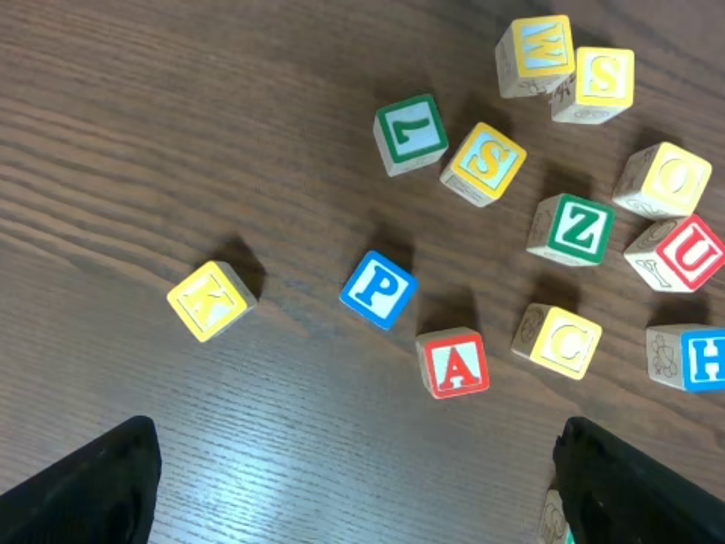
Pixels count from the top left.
Query: Laying a cloth over one half of the frame, left or right, which half leaves the cube at column 570, row 233 covered?
Result: right
Query: Which way would a fan aimed from the cube at column 570, row 233 at the blue block at column 382, row 286 push the air, right or left as seen by the camera?
Result: left
